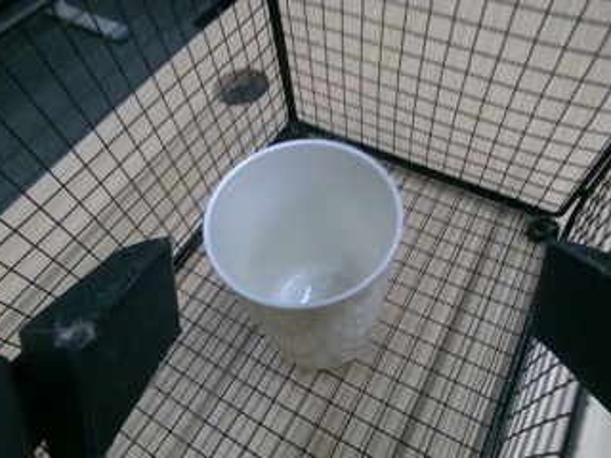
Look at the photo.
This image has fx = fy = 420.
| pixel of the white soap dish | Not in this picture |
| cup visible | Yes |
